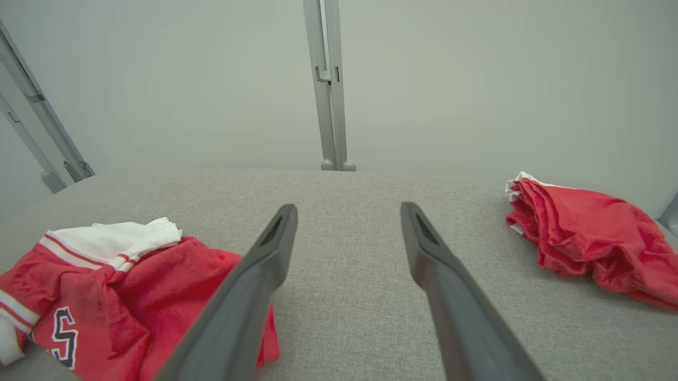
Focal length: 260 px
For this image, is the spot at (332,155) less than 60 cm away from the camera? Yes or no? no
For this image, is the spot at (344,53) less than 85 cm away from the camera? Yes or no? yes
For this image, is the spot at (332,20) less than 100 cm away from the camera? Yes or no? yes
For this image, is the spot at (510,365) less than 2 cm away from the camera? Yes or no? no
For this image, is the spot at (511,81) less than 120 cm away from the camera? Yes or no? yes
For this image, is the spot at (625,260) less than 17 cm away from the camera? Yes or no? no
